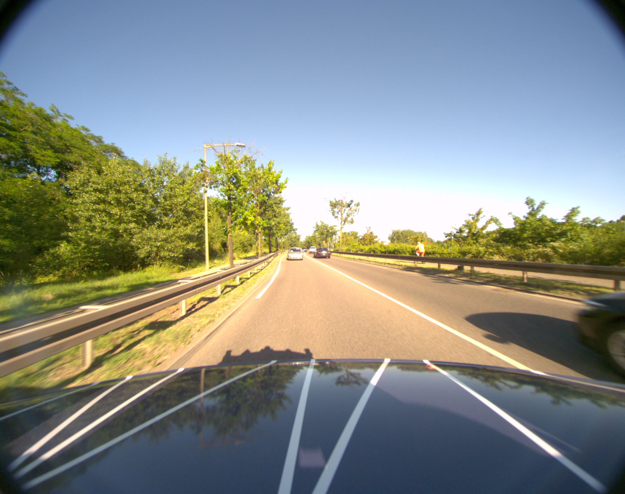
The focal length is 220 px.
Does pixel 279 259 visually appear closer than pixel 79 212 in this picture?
No

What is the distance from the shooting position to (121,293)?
7692 millimetres

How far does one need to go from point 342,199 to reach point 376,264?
675 inches

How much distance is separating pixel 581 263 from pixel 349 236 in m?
52.6

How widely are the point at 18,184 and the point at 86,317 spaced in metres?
13.1

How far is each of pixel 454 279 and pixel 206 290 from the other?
9.35 meters

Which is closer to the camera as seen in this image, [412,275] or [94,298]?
[94,298]

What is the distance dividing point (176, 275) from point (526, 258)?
1890 centimetres

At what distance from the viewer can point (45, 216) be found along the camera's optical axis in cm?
798

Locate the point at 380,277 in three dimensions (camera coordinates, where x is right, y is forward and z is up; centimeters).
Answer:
(331, 1093, -140)

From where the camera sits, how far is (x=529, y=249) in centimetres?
1164

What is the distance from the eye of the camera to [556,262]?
957 centimetres

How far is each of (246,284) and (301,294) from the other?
2.61m

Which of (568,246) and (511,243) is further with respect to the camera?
(511,243)

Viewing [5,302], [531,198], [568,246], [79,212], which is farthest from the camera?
[531,198]

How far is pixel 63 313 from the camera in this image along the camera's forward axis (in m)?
5.39

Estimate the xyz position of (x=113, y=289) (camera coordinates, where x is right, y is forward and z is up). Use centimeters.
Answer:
(-753, 827, -150)

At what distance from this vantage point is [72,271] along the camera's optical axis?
11540 millimetres

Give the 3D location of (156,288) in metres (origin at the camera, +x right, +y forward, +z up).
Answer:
(-6.28, 8.77, -1.56)

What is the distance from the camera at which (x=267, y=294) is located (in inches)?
300

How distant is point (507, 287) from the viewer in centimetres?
709

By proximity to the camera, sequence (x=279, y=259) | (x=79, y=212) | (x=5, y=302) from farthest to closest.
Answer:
(x=279, y=259) > (x=79, y=212) > (x=5, y=302)

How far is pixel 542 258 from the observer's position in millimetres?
10505
